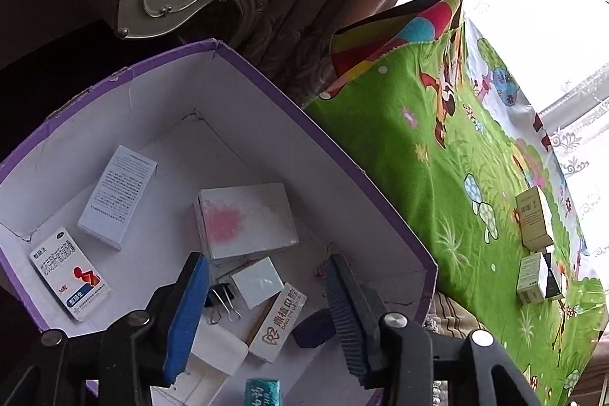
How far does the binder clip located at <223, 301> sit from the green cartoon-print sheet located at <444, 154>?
12.0 in.
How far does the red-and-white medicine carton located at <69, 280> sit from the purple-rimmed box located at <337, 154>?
9.6 in.
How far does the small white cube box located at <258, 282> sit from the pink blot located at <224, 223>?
2.4 in.
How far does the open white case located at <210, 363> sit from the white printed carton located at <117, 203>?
6.3 in.
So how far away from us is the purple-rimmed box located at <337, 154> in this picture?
10.0 in.
